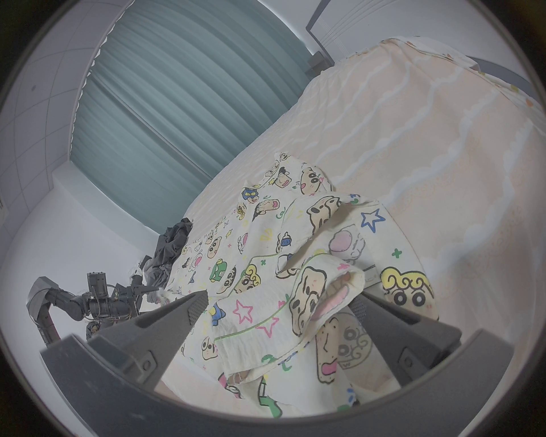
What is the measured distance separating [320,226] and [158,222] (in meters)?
2.785

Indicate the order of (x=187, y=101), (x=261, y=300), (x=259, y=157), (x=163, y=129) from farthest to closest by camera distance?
1. (x=163, y=129)
2. (x=187, y=101)
3. (x=259, y=157)
4. (x=261, y=300)

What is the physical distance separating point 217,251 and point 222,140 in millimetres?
1505

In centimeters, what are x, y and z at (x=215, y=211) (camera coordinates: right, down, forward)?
(-22.2, -2.8, 55.1)

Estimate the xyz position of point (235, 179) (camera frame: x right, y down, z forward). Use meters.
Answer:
(-0.171, -0.179, 0.649)

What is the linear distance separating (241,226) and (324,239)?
7.83 inches

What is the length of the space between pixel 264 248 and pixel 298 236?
7.0cm

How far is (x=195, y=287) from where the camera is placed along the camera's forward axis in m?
0.293

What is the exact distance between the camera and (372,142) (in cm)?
17.1

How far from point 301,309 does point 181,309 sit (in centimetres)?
8.1

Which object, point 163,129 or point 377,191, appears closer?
point 377,191

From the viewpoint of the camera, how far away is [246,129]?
4.514ft

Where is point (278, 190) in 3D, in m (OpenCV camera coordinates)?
(0.011, -0.052, 0.267)

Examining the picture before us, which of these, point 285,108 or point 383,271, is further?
point 285,108

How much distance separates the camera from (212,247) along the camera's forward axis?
333 mm

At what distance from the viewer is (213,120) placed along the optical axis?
1.284 m

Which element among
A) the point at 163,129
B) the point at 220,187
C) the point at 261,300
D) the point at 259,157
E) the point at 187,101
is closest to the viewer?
the point at 261,300

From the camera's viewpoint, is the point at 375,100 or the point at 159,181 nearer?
the point at 375,100

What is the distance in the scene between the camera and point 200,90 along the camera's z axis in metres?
1.063

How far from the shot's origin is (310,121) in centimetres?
38.1

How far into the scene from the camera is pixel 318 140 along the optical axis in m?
0.286

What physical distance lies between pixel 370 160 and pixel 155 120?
6.645 feet

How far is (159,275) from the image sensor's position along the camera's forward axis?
1.793 feet
